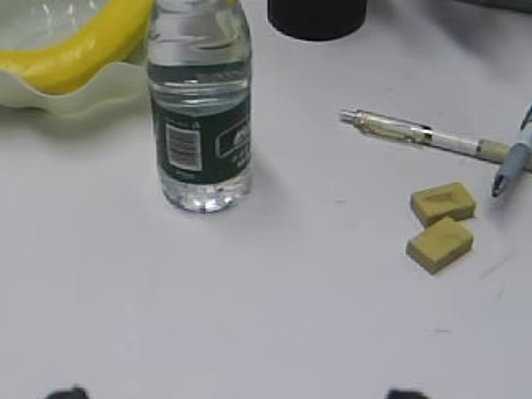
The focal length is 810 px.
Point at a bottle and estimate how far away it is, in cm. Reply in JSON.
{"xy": [199, 55], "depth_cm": 41.5}
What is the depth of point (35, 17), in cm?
64.3
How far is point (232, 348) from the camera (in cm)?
42.2
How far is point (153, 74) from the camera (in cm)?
43.5
